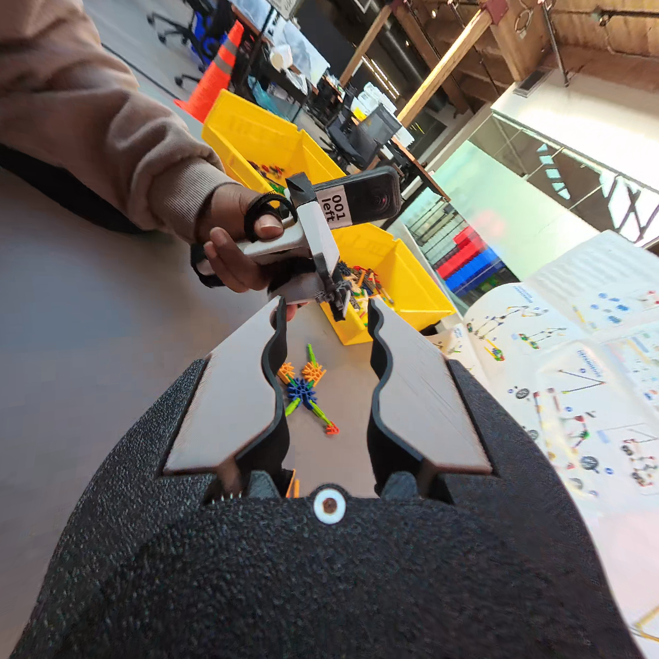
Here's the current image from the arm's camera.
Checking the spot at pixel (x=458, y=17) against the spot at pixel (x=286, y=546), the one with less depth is the spot at pixel (x=286, y=546).
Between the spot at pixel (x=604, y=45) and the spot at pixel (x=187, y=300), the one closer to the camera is the spot at pixel (x=187, y=300).
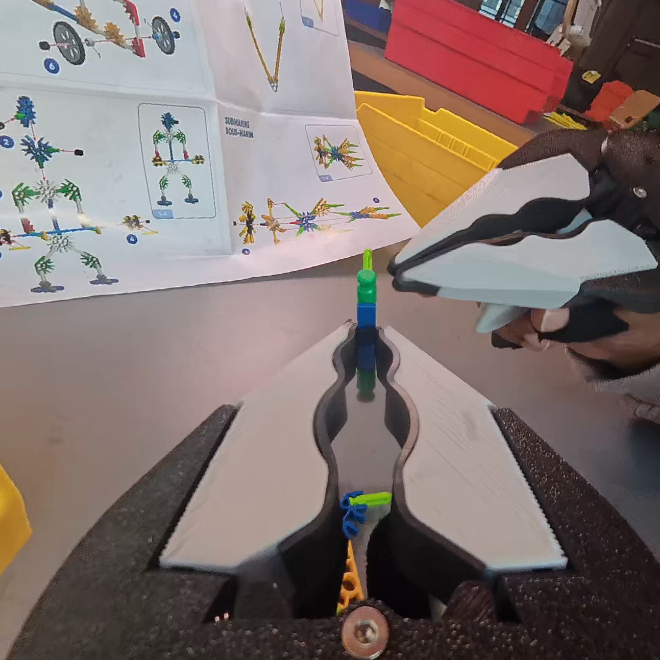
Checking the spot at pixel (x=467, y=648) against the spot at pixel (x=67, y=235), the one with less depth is the spot at pixel (x=467, y=648).
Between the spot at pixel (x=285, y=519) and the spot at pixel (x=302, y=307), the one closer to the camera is the spot at pixel (x=285, y=519).
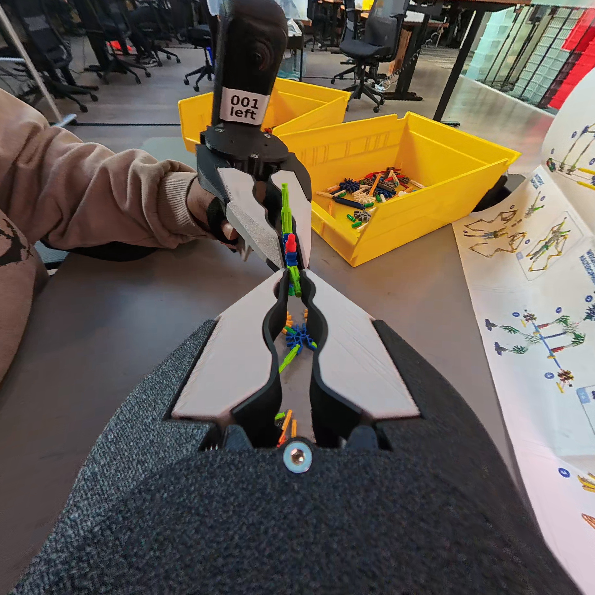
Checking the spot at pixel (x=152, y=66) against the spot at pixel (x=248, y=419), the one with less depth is the spot at pixel (x=248, y=419).
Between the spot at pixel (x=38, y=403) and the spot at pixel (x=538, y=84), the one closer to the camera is the spot at pixel (x=38, y=403).
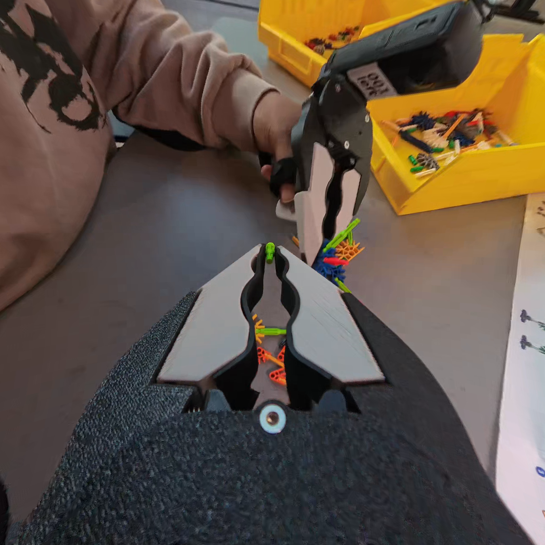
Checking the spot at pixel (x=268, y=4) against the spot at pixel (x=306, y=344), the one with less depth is the spot at pixel (x=306, y=344).
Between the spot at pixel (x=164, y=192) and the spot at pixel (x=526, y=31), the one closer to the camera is the spot at pixel (x=164, y=192).
